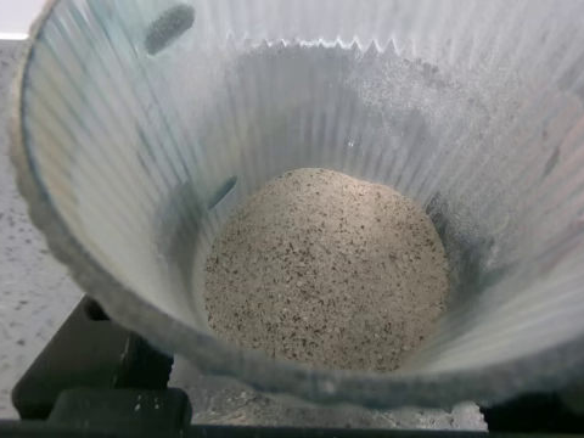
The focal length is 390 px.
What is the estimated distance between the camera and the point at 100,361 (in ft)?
0.255

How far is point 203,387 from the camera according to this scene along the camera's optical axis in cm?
15.4

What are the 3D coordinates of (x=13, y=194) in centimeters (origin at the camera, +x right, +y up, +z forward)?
(-14.6, 1.3, 19.9)

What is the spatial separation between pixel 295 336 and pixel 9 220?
15.5cm

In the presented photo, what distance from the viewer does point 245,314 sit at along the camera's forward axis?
0.539ft

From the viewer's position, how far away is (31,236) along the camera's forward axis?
18.8 centimetres

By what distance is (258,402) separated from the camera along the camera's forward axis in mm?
152

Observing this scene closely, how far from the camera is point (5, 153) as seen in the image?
0.212m

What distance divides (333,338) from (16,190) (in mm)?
179

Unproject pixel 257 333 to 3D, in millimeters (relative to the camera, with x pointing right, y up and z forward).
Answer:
(-14, -47, 160)

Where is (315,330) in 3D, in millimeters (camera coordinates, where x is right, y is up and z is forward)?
(10, -45, 161)

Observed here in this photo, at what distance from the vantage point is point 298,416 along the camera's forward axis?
15.1cm

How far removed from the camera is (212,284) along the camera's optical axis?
0.558 ft

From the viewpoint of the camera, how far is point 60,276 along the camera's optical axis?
0.582ft
